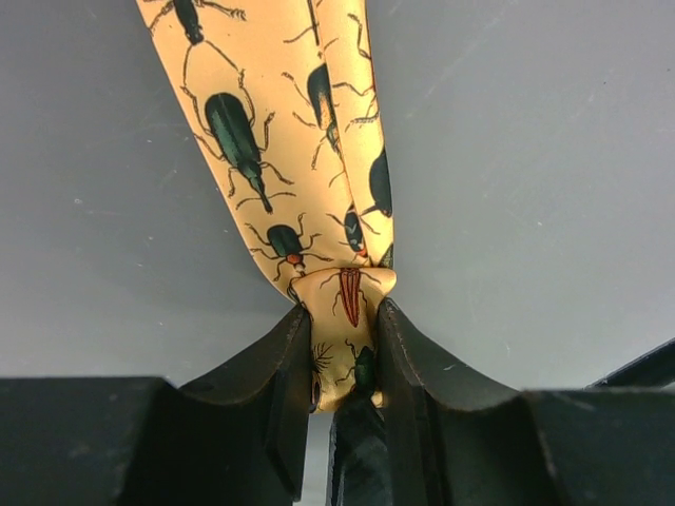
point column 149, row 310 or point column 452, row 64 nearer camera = Point column 452, row 64.
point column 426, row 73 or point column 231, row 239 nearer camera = Point column 426, row 73.
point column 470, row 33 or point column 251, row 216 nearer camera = Point column 470, row 33.
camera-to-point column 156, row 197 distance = 11.2 centimetres.
